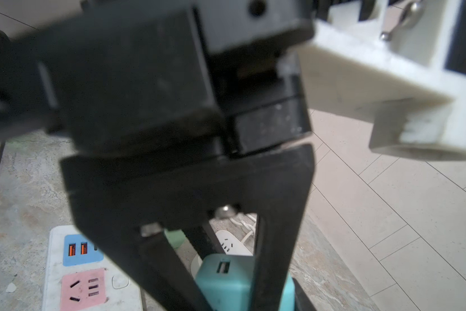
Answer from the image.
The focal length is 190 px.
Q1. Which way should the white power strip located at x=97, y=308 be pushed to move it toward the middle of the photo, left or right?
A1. right

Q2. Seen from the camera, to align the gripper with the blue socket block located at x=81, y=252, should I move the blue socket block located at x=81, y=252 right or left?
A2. right

